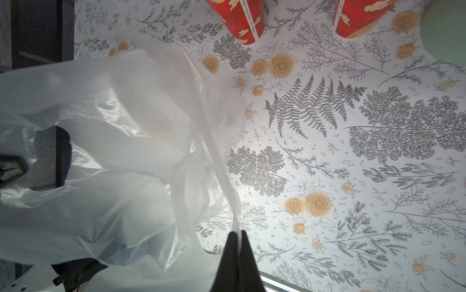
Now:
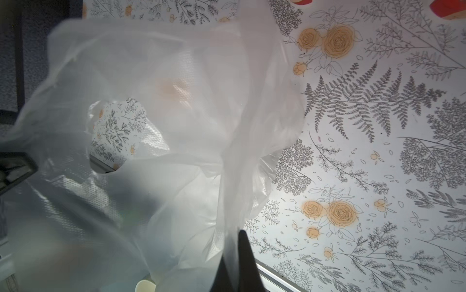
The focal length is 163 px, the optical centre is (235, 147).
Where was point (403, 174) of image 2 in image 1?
[356, 157]
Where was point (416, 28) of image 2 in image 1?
[333, 47]
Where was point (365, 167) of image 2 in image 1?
[326, 158]
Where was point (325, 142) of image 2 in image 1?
[290, 145]
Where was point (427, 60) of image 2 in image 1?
[346, 68]
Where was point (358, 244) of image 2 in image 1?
[339, 229]
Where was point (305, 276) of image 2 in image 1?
[303, 274]
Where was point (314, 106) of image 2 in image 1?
[275, 117]
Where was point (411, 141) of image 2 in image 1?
[353, 129]
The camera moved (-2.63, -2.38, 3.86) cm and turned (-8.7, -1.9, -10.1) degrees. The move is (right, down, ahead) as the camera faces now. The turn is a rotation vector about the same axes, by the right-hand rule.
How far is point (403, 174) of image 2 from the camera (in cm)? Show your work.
Match in image 1: (356, 157)
Lens distortion: small
Without the rotation = (356, 157) rotated by (8.7, 1.9, 10.1) degrees = (362, 154)
Shift in x = 362 - 403 = -41 px
Pixels from centre = 362 - 235 = 127 px
Depth = (focal length · move right - pixels from centre · move ahead) / shift = (163 · (-2.63) - 127 · 3.86) / (-41) = (-428.69 - 490.22) / (-41) = -918.91 / (-41) = 22.4 cm
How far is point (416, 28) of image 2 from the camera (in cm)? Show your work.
Match in image 1: (333, 47)
Lens distortion: small, but non-square pixels can throw off triangulation
Depth ≈ 20.1 cm
